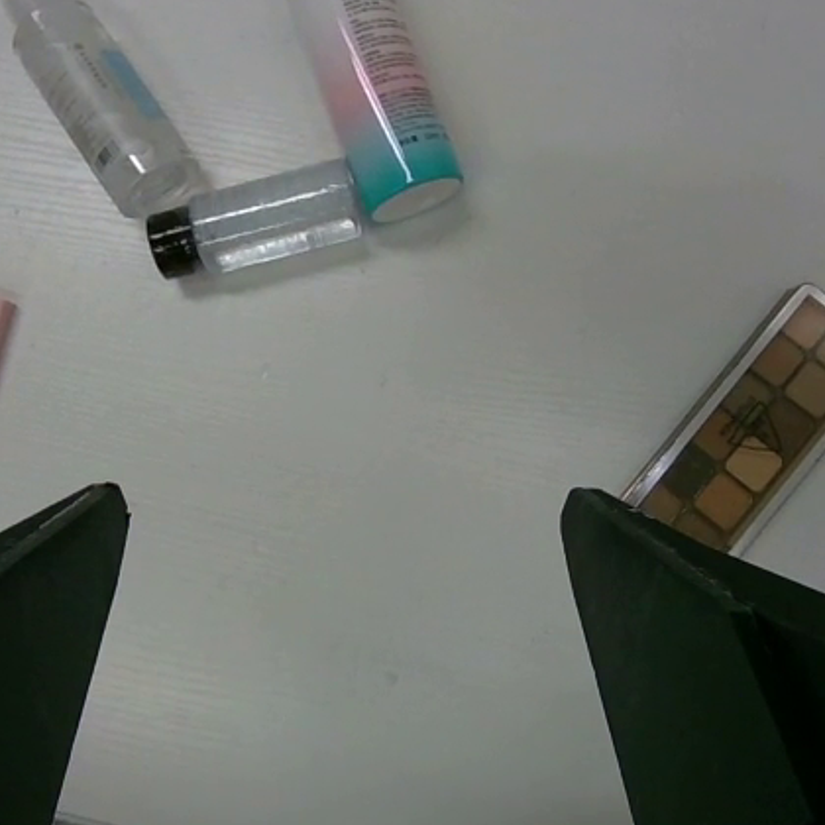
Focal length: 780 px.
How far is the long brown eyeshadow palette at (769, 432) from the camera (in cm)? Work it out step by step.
True span ≈ 5.2 cm
Edge pixels: (713, 386), (809, 464)
Span in the image = √((809 − 713)² + (464 − 386)²) = 124 px
Distance = focal length × true span / span in the image = 780 × 5.2 / 124 = 32.7 cm
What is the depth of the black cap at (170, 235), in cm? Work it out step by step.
True span ≈ 2.7 cm
Edge pixels: (165, 213), (181, 276)
Span in the image = √((181 − 165)² + (276 − 213)²) = 65 px
Distance = focal length × true span / span in the image = 780 × 2.7 / 65 = 32.4 cm
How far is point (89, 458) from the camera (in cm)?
35.5
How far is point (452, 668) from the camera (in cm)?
33.6
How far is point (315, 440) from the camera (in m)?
0.347
